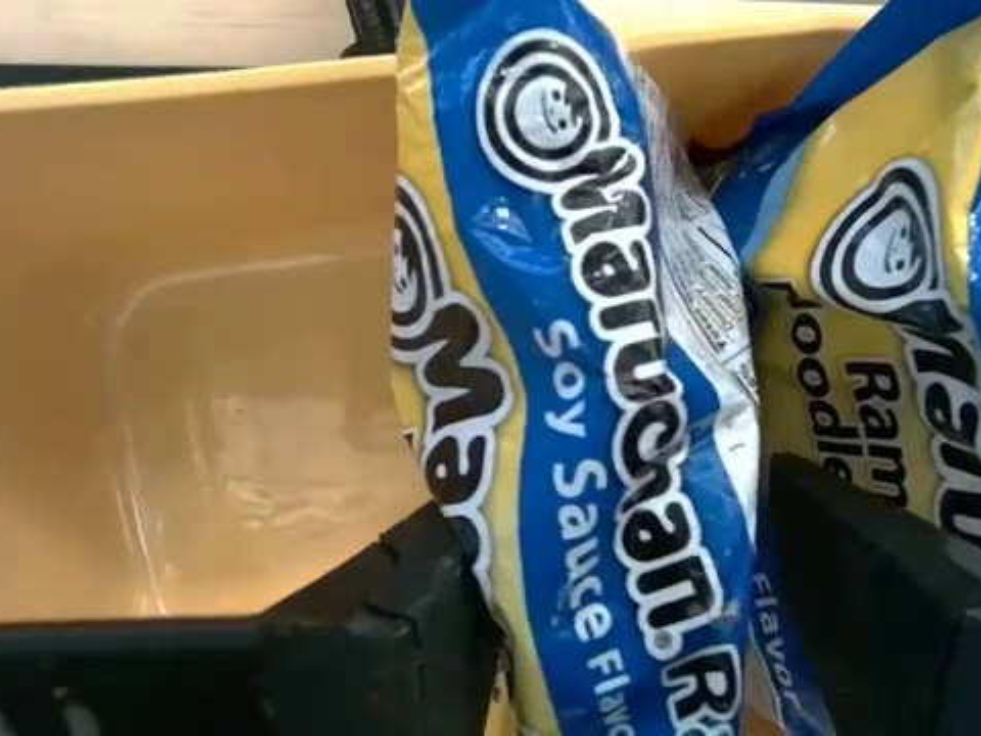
The vertical component of the yellow-blue soy sauce packet @ (x=575, y=350)'s offset from the gripper axis, in the wrist image, is 33 mm up.
The distance between the lens and the yellow-blue soy sauce packet @ (x=575, y=350) is 71 mm.
In this image, the yellow-blue soy sauce packet @ (x=575, y=350) sits on the gripper's left.
